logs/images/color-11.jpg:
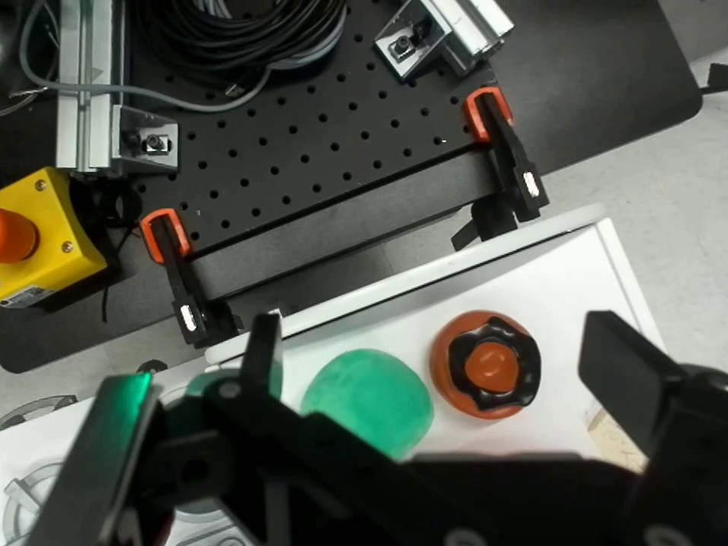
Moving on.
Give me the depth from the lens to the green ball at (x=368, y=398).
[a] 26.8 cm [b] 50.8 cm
a

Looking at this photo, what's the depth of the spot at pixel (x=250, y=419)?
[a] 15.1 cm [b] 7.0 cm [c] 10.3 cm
c

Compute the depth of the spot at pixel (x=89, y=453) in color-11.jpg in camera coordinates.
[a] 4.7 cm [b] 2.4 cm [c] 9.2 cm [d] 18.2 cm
c

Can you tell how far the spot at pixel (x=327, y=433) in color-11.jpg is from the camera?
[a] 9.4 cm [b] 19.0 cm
a

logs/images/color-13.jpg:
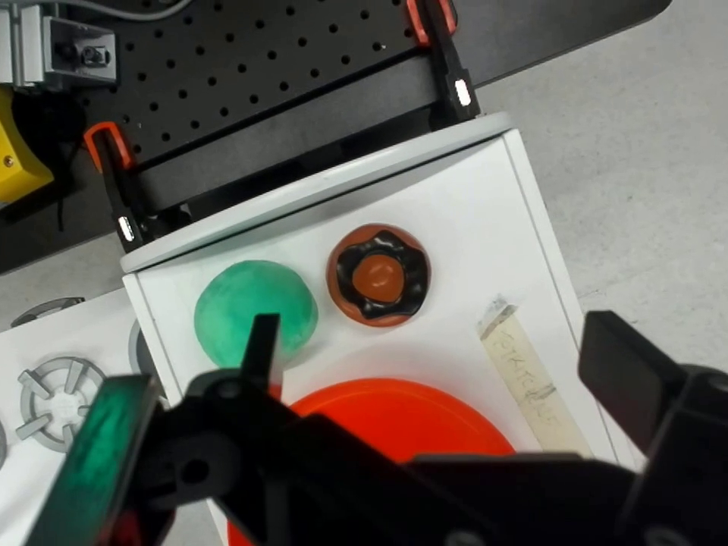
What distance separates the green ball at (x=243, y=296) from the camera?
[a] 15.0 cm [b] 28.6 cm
b

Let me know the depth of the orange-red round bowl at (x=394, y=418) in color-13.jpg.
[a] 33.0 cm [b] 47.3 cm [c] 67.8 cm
a

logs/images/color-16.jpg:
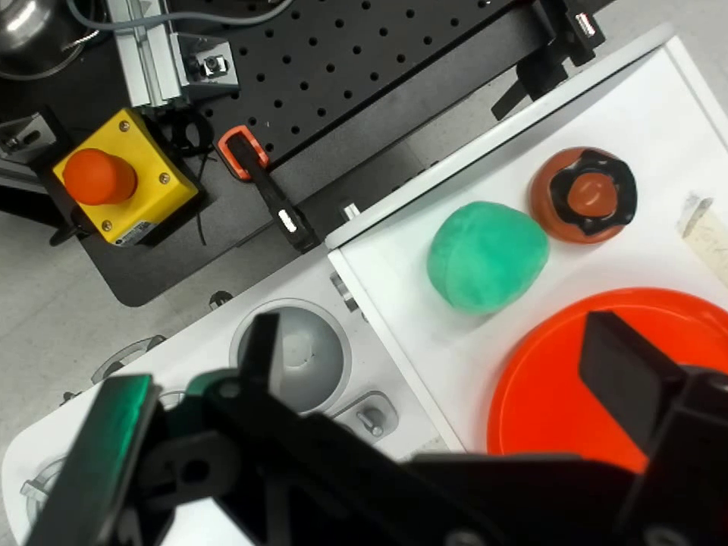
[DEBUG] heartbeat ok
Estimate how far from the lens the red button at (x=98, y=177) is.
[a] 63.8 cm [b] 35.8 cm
b

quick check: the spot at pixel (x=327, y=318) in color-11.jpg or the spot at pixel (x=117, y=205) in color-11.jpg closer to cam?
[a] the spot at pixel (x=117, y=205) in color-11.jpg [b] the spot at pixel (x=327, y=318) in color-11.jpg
b

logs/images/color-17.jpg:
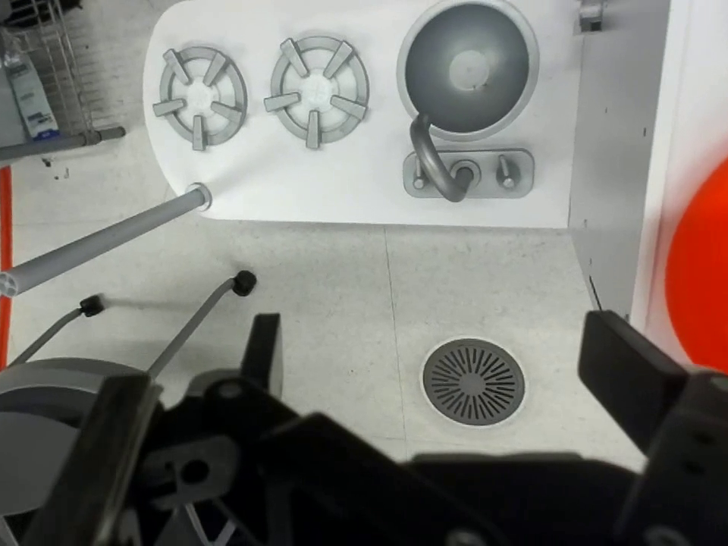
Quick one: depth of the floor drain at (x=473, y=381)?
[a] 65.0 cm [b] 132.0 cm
b

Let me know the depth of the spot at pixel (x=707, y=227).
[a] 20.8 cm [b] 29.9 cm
b

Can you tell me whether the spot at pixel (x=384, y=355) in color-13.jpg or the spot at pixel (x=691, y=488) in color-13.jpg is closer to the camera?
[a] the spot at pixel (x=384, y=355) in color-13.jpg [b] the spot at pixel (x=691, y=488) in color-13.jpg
b

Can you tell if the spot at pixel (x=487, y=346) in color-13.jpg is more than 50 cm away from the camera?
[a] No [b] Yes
a

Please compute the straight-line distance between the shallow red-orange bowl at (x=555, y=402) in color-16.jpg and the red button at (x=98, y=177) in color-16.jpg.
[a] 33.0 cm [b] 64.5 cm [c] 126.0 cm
a

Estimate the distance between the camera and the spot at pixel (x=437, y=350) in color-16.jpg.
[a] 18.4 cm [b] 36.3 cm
b

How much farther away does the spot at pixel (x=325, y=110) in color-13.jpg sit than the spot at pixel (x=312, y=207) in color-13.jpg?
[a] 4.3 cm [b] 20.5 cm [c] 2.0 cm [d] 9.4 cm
d

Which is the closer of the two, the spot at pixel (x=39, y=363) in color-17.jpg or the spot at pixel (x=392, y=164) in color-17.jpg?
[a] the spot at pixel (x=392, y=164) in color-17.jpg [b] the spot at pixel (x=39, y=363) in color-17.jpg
a

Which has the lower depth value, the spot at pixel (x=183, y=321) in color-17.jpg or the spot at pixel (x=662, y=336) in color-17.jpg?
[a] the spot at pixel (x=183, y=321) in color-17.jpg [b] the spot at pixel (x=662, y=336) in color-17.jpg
b

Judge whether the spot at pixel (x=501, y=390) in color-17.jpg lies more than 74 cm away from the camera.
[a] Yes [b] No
a

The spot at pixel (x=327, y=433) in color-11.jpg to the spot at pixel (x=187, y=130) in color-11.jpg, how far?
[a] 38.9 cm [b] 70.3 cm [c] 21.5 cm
a

